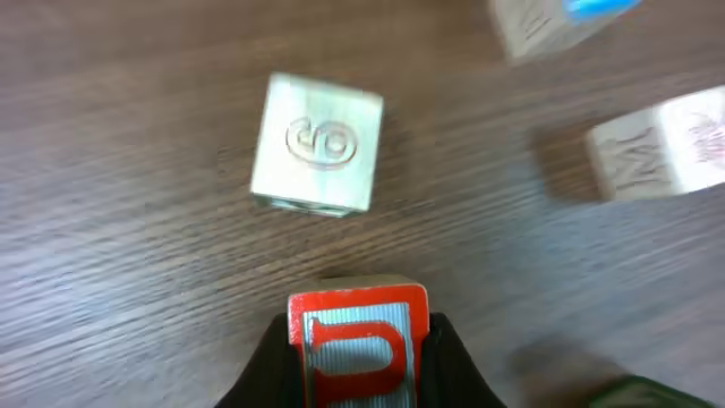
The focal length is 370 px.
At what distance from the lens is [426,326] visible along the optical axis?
8.2 centimetres

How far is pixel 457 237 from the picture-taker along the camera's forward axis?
5.16 inches

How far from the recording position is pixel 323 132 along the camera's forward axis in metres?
0.095

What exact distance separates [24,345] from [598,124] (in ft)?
0.686

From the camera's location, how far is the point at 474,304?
130mm

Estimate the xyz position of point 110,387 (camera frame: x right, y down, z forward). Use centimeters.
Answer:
(-7.3, 5.2, 10.5)

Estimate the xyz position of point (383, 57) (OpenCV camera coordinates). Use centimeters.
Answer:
(0.7, -5.3, 13.2)

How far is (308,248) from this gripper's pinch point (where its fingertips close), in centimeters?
3.6

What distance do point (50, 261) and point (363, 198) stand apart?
9.2 cm

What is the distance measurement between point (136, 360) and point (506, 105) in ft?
0.496

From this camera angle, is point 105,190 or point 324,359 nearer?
point 324,359

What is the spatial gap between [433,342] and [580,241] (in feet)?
0.313

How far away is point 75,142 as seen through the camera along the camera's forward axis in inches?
4.29

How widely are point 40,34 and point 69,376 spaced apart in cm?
10.1

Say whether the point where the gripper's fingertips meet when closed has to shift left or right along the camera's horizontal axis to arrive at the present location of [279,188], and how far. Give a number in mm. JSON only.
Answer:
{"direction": "left", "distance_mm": 20}

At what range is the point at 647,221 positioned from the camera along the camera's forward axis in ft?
0.489

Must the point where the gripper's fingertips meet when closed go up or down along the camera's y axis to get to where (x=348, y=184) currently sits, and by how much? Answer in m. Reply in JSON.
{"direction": "up", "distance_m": 0.039}

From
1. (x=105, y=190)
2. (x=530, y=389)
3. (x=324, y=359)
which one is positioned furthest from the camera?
(x=530, y=389)

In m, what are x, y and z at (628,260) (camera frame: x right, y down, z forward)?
(0.105, 0.022, 0.145)

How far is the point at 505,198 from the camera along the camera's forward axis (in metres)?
0.137

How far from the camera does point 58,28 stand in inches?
4.37

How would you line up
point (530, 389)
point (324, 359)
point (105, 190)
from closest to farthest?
point (324, 359)
point (105, 190)
point (530, 389)

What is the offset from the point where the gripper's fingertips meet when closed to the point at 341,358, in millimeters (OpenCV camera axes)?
(-4, -1, -17)

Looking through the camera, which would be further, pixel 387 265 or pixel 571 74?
pixel 571 74

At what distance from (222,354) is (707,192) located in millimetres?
203

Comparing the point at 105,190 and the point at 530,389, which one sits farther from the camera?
the point at 530,389

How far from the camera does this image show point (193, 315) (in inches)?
4.37
